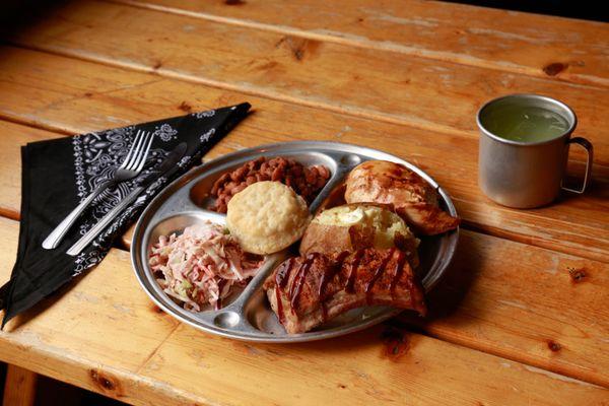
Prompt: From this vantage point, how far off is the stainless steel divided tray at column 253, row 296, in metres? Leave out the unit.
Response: 1.008

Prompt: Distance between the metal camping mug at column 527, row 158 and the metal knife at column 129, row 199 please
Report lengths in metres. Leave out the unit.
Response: 0.387

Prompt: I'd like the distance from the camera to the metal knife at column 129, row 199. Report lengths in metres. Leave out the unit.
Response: 1.159

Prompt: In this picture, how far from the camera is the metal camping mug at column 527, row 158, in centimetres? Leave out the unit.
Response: 106.2

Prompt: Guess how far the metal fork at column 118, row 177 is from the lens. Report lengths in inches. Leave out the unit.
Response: 47.0

